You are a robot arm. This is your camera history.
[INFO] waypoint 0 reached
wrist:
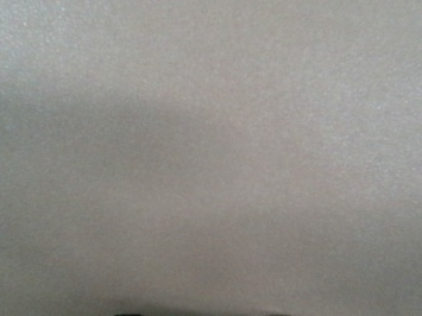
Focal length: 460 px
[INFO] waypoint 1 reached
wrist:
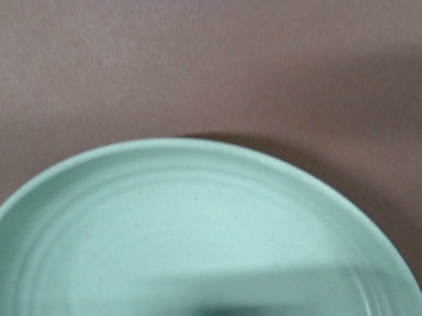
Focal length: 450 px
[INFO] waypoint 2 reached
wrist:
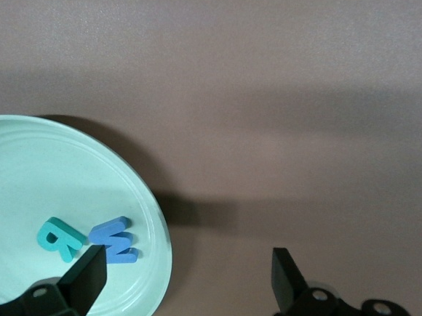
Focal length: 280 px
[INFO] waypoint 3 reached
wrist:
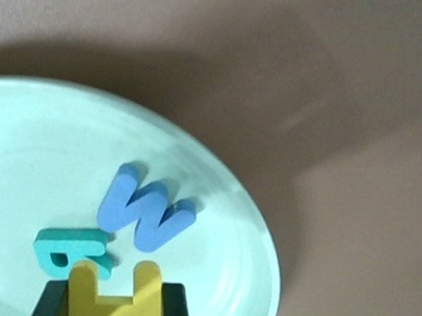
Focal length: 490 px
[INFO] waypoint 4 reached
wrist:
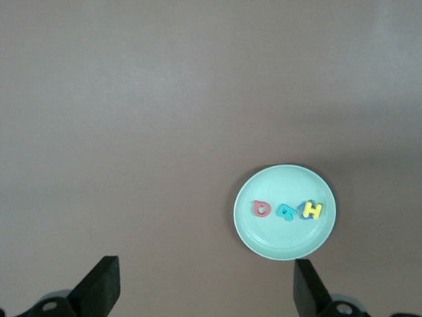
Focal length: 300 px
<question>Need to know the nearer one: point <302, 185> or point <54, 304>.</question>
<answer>Point <54, 304></answer>
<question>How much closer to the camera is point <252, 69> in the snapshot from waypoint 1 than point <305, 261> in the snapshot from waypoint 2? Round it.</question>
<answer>6 cm</answer>
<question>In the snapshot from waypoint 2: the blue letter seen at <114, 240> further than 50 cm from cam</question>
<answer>No</answer>
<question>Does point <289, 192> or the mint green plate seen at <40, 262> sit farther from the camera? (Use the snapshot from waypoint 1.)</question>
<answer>The mint green plate seen at <40, 262></answer>
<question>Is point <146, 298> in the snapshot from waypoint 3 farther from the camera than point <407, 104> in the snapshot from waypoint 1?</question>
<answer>No</answer>
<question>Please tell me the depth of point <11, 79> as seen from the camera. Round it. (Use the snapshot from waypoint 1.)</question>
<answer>19 cm</answer>
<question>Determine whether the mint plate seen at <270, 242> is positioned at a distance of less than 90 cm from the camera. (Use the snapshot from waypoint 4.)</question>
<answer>Yes</answer>
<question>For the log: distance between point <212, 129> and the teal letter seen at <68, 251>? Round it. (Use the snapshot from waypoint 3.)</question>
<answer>9 cm</answer>
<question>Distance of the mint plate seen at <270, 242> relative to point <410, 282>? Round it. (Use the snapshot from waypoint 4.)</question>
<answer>32 cm</answer>
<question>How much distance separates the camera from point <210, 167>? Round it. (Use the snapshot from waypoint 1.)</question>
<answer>17 cm</answer>
